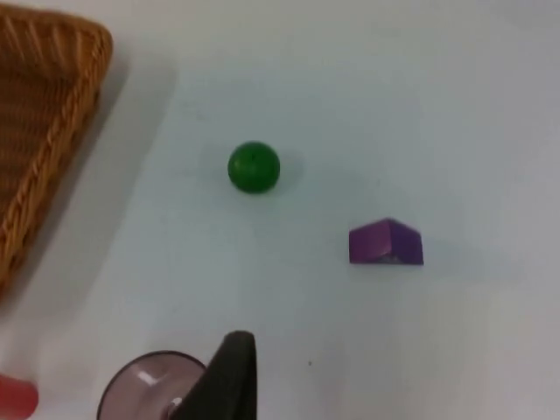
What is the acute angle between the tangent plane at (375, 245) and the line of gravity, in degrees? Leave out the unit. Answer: 37
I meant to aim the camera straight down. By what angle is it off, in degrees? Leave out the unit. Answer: 28
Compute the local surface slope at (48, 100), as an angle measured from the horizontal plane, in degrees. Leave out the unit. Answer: 2
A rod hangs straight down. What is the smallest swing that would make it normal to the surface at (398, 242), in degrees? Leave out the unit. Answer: 45
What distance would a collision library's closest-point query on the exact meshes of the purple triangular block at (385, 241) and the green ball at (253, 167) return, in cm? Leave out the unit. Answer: 7.4
